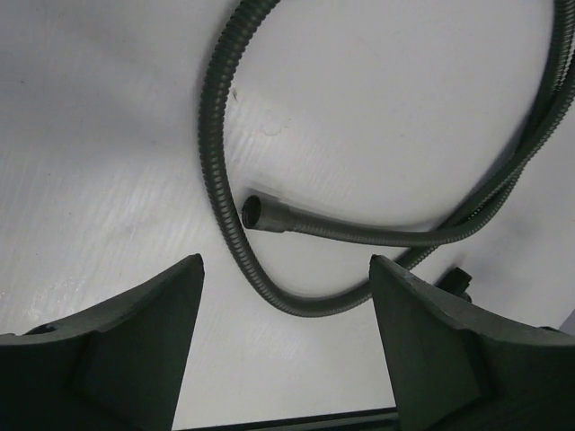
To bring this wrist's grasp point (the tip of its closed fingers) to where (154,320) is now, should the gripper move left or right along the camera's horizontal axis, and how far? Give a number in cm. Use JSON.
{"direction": "left", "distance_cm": 3.6}

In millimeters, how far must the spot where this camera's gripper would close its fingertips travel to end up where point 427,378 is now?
75

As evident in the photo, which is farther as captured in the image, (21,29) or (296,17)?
(296,17)

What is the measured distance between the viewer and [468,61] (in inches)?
10.18

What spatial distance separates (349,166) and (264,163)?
0.216 ft

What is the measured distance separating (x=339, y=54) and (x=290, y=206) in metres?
0.10

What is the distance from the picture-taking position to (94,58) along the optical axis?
0.512 feet

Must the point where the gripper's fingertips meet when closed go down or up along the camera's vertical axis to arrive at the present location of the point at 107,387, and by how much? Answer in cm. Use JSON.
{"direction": "down", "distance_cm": 1.7}

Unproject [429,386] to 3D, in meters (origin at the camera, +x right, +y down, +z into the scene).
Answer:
(0.035, 0.041, 0.087)

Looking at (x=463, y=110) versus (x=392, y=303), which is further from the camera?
(x=463, y=110)

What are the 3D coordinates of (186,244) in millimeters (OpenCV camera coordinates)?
(-64, 14, 219)

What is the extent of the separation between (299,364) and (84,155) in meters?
0.25

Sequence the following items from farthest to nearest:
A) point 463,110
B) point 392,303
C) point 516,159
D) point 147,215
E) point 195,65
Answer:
point 516,159 → point 463,110 → point 147,215 → point 195,65 → point 392,303

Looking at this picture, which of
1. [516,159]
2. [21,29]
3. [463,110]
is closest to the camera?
[21,29]

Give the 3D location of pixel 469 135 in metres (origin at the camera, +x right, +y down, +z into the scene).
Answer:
(0.151, -0.073, 0.295)

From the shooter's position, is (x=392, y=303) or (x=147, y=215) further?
(x=147, y=215)

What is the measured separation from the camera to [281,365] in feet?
1.04

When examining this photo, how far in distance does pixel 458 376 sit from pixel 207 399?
0.27m

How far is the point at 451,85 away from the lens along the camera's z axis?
0.857 ft

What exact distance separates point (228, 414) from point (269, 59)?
29.3cm

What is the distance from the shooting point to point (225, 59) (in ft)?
0.56

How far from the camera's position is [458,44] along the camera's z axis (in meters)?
0.25

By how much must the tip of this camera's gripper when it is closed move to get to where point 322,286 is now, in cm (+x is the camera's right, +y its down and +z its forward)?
(2.9, 3.8, 14.6)

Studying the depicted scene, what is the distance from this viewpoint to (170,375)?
0.361 ft

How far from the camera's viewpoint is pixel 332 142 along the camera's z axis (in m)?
0.23

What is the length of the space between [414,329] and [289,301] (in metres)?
0.18

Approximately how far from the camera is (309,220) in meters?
0.24
